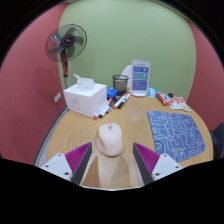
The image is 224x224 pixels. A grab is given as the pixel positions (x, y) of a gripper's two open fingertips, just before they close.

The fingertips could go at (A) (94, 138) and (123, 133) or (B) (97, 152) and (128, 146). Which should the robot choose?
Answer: A

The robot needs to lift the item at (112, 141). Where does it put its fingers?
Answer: [[94, 142], [124, 136]]

